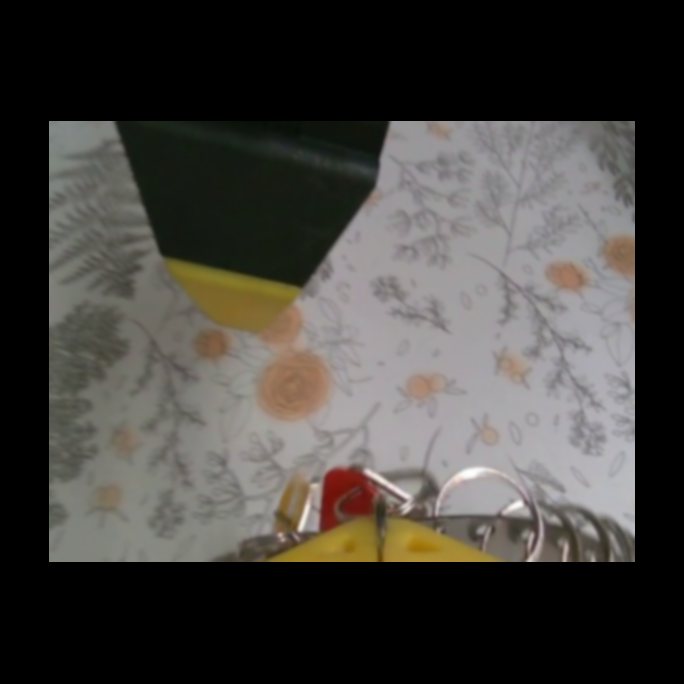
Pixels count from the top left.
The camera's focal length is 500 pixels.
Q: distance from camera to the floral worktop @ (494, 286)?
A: 277 millimetres
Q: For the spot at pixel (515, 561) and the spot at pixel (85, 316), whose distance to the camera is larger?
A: the spot at pixel (85, 316)
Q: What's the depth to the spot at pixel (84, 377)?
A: 284 millimetres
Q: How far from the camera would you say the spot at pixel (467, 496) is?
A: 222 millimetres
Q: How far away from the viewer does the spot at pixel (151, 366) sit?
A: 282 millimetres
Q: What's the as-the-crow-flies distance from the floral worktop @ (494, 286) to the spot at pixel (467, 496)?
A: 119 millimetres
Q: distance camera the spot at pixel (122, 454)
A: 257 millimetres
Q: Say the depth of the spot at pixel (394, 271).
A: 292 millimetres
